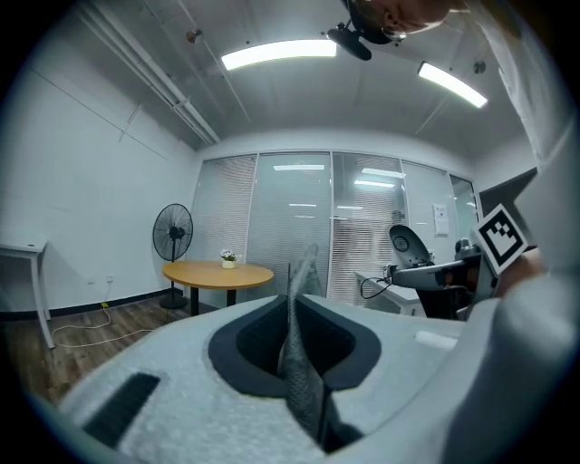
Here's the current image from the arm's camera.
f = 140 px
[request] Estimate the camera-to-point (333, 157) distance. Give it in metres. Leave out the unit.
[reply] 1.82
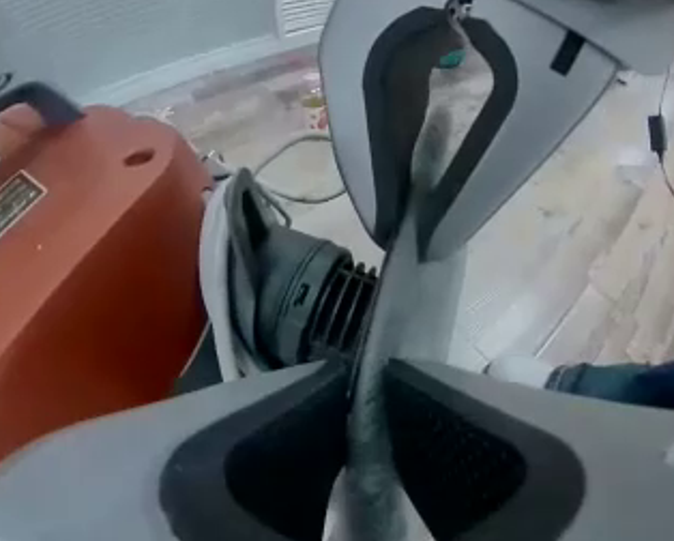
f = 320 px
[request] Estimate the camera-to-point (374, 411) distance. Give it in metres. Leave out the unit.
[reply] 0.11
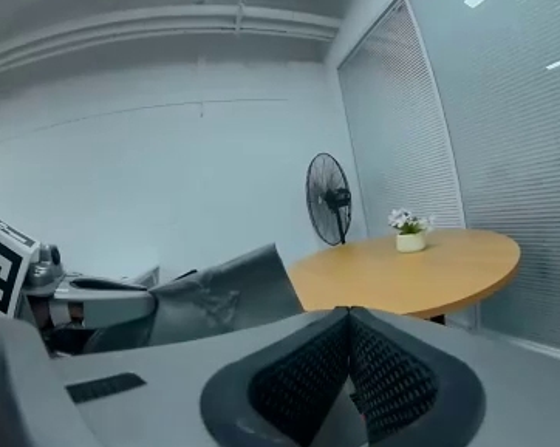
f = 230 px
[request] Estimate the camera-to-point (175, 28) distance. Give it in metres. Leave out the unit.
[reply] 1.64
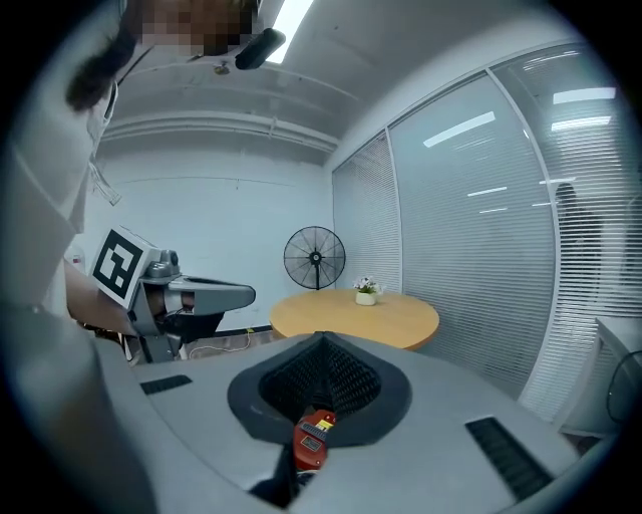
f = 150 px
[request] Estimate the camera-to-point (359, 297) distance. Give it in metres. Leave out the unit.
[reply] 0.93
